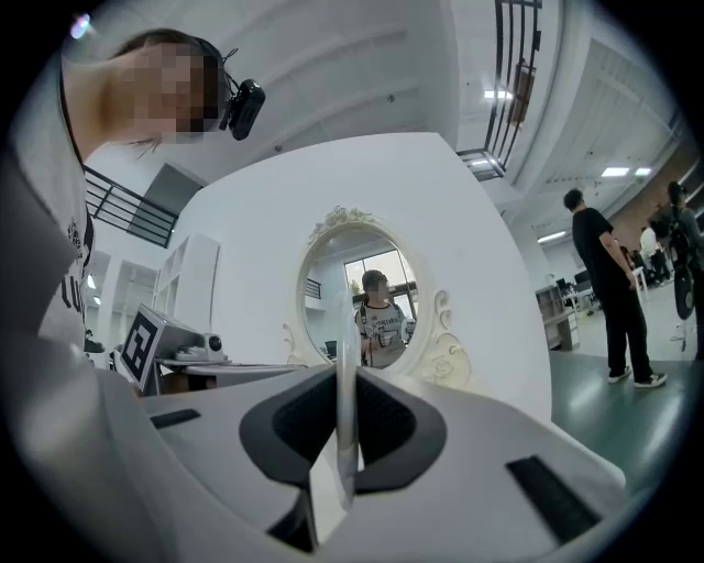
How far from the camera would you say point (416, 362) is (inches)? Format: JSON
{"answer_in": 16.6}
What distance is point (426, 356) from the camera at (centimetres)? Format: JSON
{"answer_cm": 42.3}
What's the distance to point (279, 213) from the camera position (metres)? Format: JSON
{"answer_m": 0.842}
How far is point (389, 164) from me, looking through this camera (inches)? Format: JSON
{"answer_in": 27.0}
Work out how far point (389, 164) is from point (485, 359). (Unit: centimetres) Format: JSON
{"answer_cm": 86.6}
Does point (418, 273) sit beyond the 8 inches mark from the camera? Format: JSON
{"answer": true}
